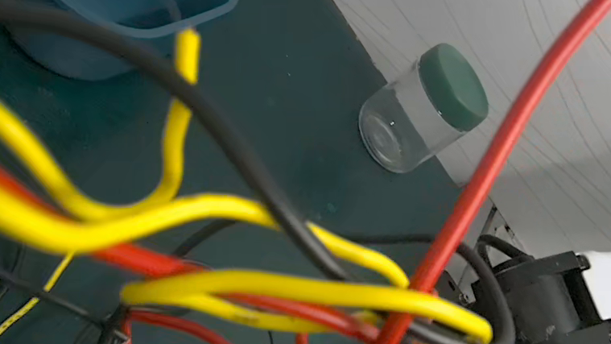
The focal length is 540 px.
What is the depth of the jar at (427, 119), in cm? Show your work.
Actual size ≈ 7.8 cm
Opposite edges: (397, 77), (447, 146)
Size in pixels = √((447 - 397)² + (146 - 77)²) = 85 px
Distance from the camera = focal length × actual size / size in pixels = 540 × 7.8 / 85 = 49.6 cm
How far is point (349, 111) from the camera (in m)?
0.566
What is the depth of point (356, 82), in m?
0.598
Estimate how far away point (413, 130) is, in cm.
52.3
